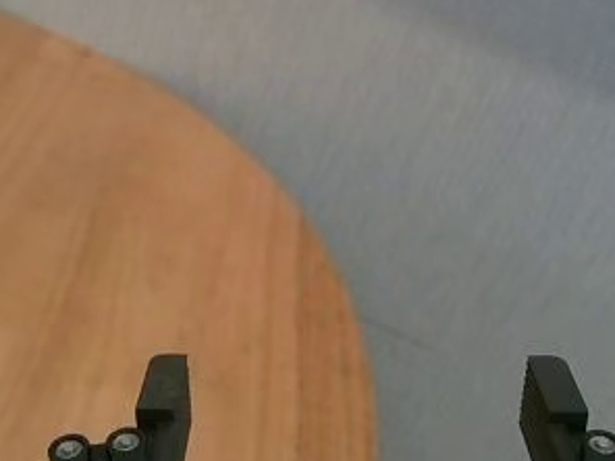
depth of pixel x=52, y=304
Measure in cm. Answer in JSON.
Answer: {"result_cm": 36.3}
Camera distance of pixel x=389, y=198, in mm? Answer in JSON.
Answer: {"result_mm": 582}
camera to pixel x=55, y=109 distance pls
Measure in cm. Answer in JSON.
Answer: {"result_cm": 50.0}
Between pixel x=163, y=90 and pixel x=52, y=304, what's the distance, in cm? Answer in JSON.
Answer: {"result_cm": 24.6}
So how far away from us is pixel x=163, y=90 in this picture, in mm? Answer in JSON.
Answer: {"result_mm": 571}
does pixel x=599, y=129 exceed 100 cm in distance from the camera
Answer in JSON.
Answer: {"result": false}
